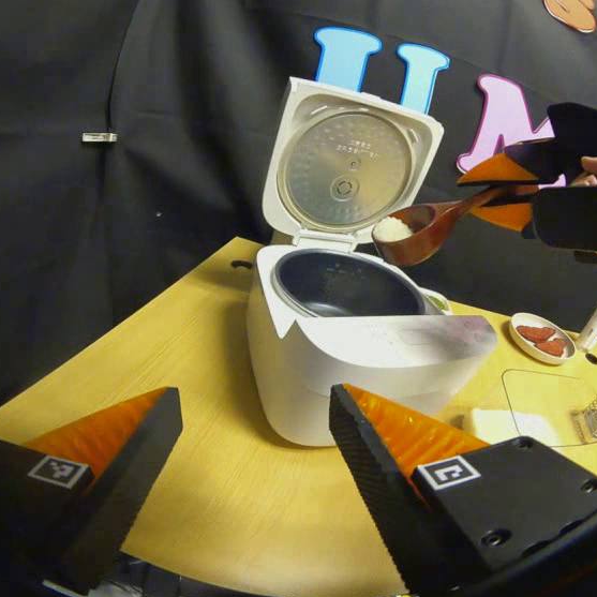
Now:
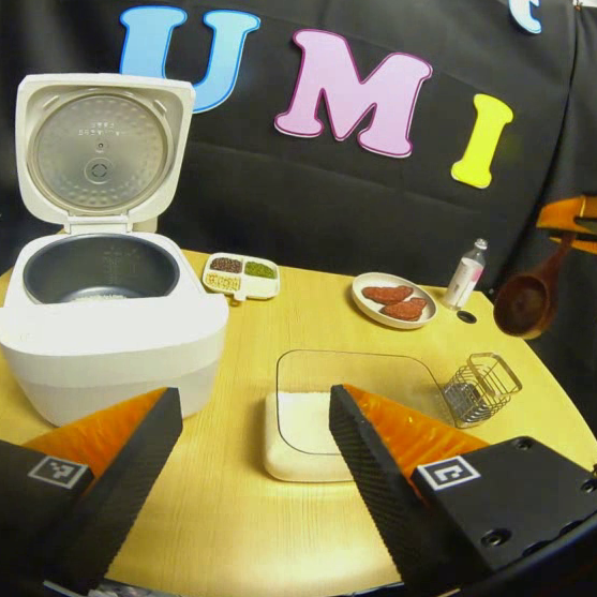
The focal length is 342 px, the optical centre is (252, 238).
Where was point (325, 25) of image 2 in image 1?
[503, 71]
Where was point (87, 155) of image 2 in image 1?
[338, 171]
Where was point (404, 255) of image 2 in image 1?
[544, 299]
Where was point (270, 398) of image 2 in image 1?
[470, 413]
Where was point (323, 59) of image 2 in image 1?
[502, 106]
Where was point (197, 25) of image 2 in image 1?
[391, 55]
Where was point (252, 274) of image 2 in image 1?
hidden
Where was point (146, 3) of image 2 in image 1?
[339, 25]
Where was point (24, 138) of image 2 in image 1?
[281, 144]
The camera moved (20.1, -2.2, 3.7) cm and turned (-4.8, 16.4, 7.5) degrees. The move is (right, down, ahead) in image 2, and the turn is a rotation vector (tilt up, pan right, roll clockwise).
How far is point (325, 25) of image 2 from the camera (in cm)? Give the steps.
Match in image 1: (503, 71)
Lens distortion: too large to triangulate
Depth by eye: about 64.9 cm
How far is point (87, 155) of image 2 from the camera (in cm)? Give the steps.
Match in image 1: (338, 171)
Lens distortion: too large to triangulate
Depth by eye: about 42.7 cm
